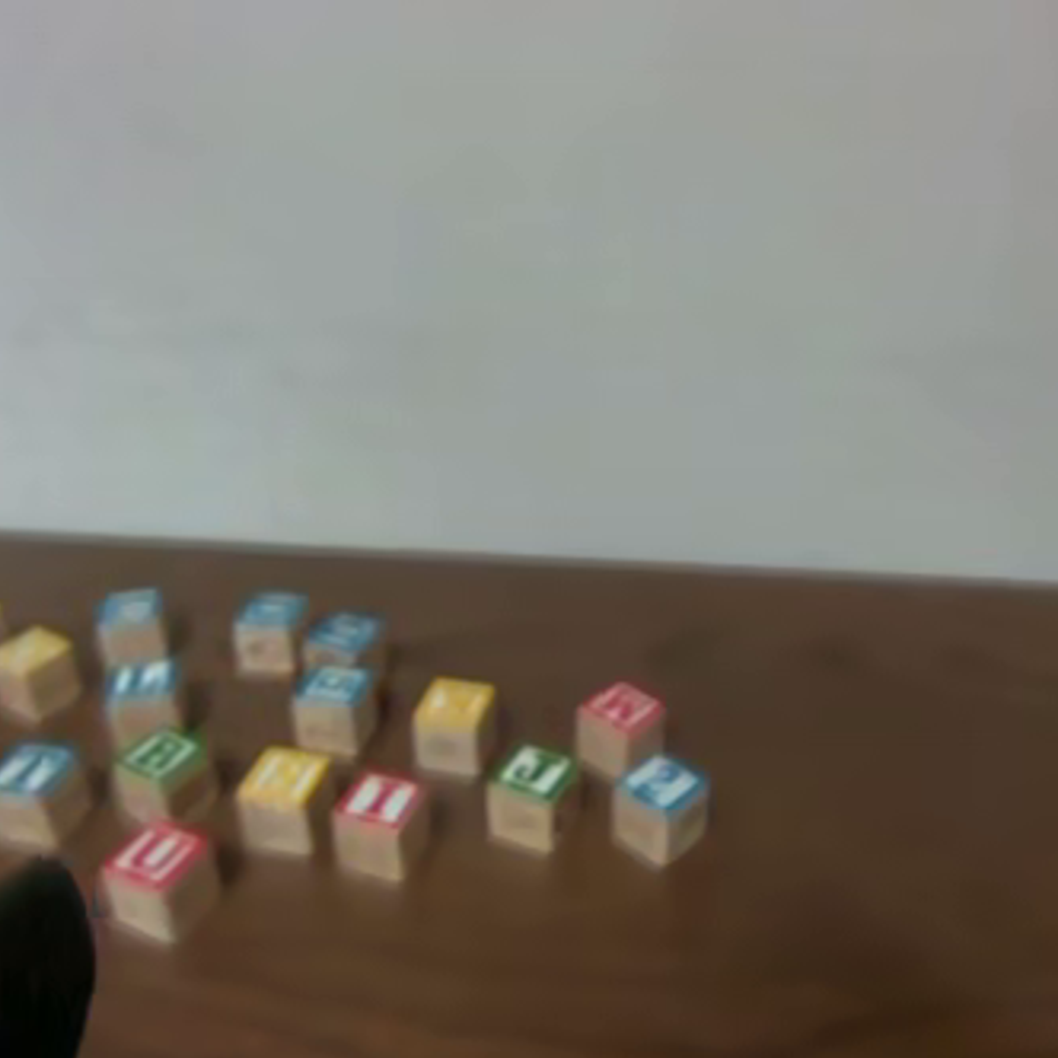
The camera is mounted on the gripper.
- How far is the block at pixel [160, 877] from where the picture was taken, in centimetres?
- 38.7 centimetres
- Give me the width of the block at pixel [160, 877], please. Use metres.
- 0.047 metres
